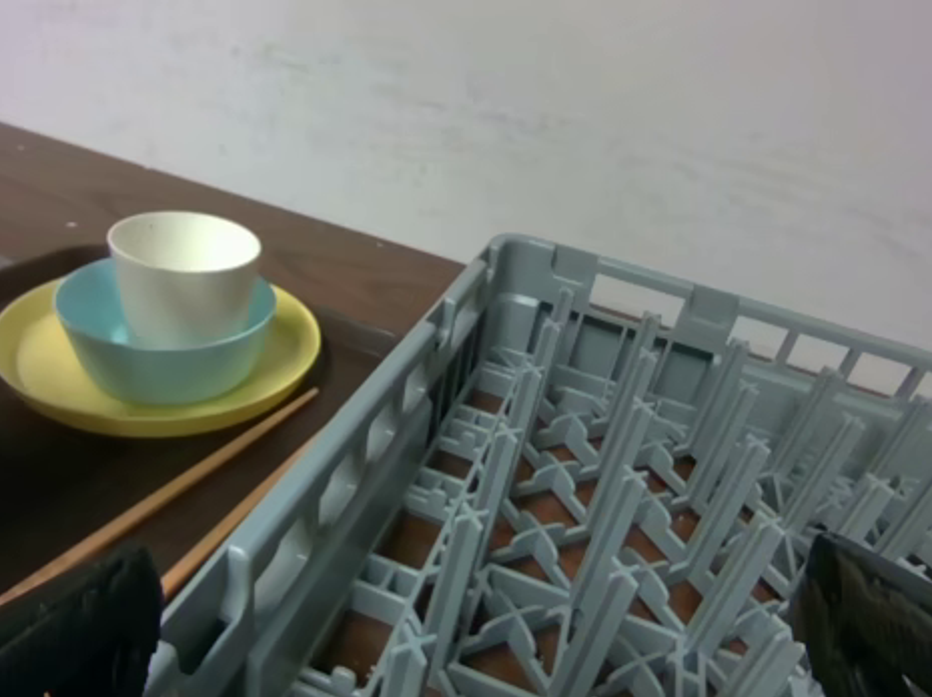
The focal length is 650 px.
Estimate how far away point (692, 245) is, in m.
0.561
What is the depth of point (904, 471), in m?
0.405
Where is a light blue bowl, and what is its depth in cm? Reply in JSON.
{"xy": [149, 377], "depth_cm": 34.4}
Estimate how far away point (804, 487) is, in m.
0.375
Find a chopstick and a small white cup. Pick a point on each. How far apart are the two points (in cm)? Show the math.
Chopstick: pixel (275, 419), depth ≈ 37.5 cm
Small white cup: pixel (185, 253), depth ≈ 36.9 cm
Difference across the image ≈ 10.7 cm
Depth difference = 37.5 − 36.9 = 0.6 cm
Distance = √(difference across the image² + depth difference²) = √(10.7² + 0.6²) = 10.7 cm
